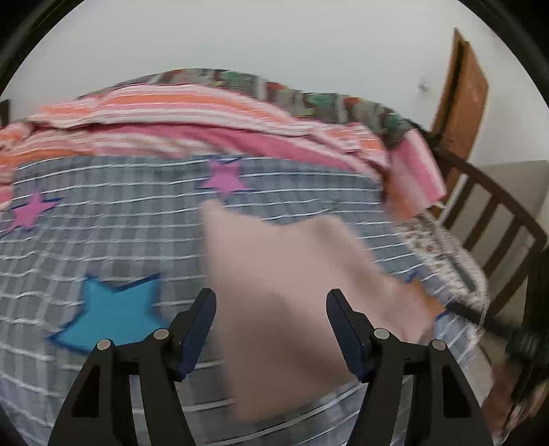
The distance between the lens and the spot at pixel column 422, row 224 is 585 millimeters.
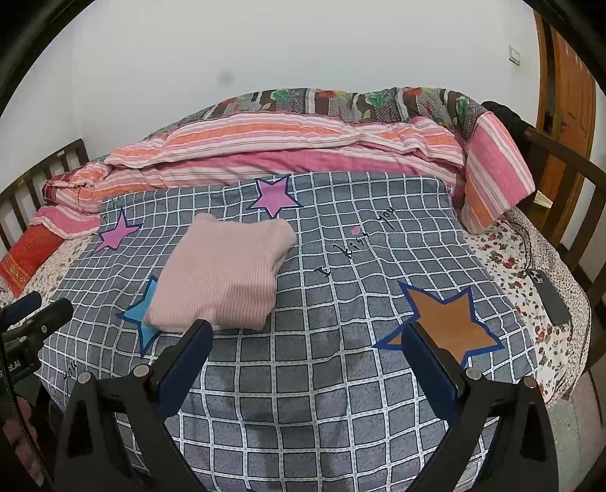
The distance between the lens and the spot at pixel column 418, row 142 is 476 millimeters.
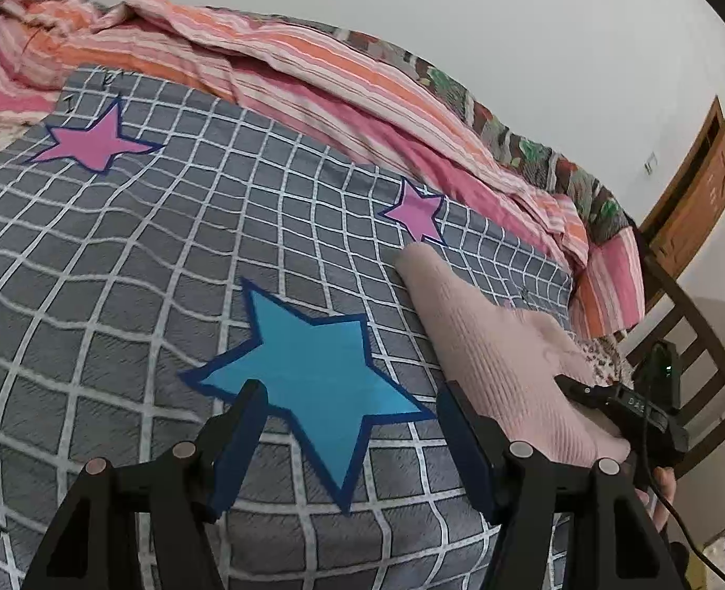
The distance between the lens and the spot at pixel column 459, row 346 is 259 millimeters.
